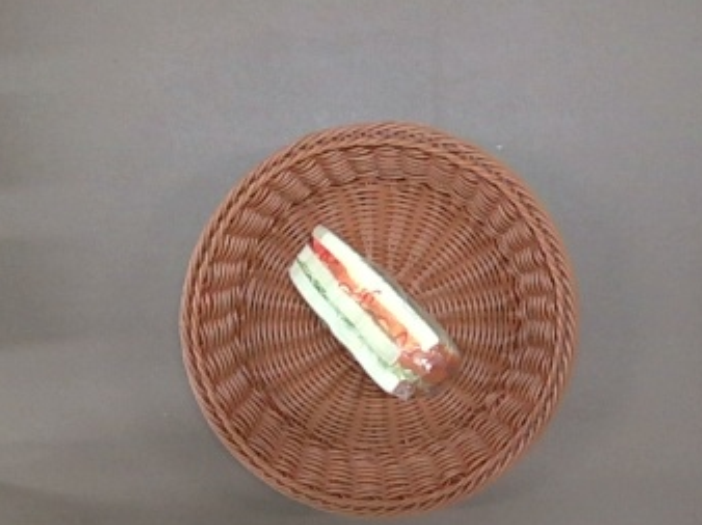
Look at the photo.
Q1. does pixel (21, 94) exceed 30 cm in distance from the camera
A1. Yes.

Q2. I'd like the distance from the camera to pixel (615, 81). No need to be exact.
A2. The camera is 62 cm from pixel (615, 81).

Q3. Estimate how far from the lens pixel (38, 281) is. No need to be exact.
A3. The camera is 63 cm from pixel (38, 281).

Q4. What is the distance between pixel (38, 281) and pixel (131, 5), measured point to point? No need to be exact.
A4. I'd say 22 cm.

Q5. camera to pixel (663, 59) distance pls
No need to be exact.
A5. Approximately 62 cm.

